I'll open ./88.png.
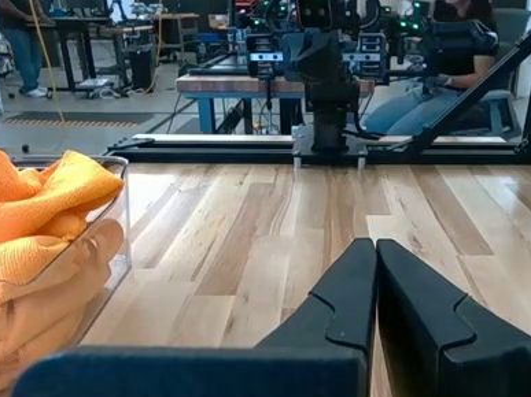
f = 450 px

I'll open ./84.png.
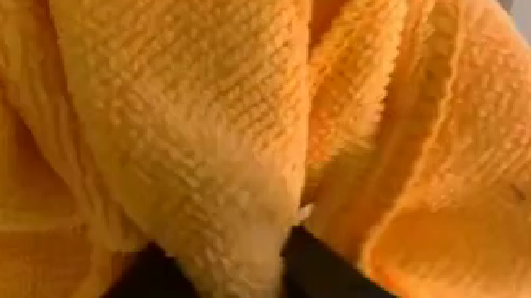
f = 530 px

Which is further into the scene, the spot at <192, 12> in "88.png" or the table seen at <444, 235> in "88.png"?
The spot at <192, 12> in "88.png"
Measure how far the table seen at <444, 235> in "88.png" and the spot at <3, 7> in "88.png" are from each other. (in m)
5.0 meters
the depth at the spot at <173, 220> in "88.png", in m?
0.6 meters
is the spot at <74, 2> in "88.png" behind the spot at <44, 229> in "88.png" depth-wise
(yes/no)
Yes
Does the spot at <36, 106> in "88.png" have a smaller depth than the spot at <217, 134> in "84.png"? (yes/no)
No
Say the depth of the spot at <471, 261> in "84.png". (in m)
0.1 meters
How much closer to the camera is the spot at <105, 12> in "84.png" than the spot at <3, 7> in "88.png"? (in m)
4.3 meters
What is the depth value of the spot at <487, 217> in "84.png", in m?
0.1 meters
